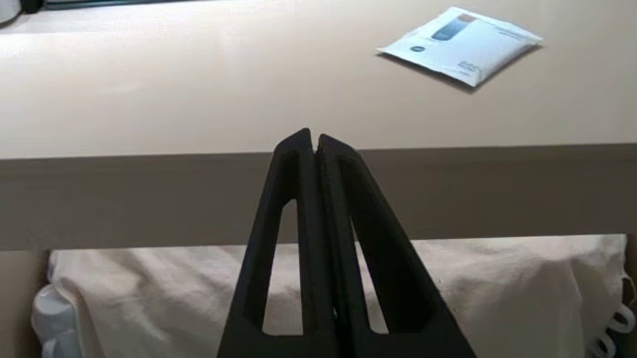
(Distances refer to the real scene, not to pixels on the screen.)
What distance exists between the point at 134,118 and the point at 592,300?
59.8 cm

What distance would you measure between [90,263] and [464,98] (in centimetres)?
51.6

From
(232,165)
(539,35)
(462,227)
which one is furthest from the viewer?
(539,35)

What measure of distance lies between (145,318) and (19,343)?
0.158 metres

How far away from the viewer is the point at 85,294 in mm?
724

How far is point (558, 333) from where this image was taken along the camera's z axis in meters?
0.760

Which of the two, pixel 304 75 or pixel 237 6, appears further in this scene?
pixel 237 6

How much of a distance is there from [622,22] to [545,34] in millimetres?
89

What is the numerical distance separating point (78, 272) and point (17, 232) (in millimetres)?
293

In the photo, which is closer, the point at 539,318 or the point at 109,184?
the point at 109,184

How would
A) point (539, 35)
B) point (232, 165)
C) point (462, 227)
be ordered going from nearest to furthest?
point (232, 165) < point (462, 227) < point (539, 35)

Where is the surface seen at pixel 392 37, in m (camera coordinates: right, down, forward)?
(0.069, -0.135, 0.587)

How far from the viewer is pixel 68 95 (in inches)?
19.41

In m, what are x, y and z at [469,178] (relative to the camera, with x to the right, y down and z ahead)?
(0.111, 0.000, 0.466)

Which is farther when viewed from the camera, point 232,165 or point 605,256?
point 605,256

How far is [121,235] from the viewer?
47.9cm

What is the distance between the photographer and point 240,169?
44.4 cm

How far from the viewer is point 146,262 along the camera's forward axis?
75.3 cm

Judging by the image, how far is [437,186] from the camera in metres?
0.469

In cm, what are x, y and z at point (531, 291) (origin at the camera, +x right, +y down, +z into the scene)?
(25.2, 13.5, 74.9)

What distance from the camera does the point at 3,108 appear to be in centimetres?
47.5

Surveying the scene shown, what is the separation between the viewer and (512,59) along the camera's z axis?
55.8cm

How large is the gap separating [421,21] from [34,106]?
0.374 meters
